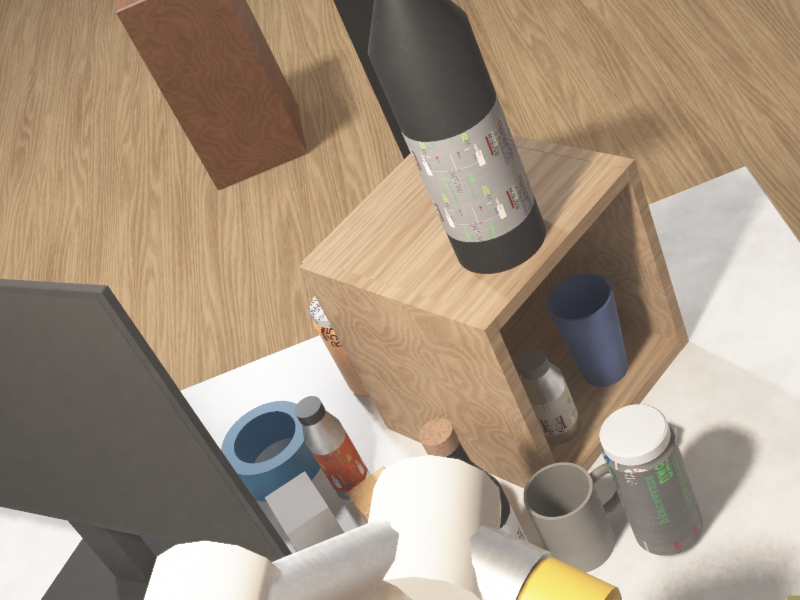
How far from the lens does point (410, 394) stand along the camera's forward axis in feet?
4.293

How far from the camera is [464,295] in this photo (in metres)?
1.143

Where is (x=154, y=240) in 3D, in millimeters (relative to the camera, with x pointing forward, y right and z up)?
(3305, -647, 157)

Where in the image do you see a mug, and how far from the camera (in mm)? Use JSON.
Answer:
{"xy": [579, 528], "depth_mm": 1146}

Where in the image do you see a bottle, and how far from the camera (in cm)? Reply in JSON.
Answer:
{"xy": [549, 397], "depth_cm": 124.9}

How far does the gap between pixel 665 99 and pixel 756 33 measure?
0.962ft

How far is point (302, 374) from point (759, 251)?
0.560 m

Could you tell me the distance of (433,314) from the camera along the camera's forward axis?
1.142m

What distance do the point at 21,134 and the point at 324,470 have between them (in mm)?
3050

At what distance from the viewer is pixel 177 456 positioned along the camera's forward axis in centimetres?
107.5

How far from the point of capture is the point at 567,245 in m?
1.156

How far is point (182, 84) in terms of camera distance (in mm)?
3166

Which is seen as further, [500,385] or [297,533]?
[297,533]

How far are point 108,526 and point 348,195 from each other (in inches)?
76.35

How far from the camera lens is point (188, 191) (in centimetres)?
342.7

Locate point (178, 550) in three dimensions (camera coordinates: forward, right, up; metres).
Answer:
(0.721, -0.127, -0.144)

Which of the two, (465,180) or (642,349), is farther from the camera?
(642,349)

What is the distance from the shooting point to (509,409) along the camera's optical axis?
1178mm
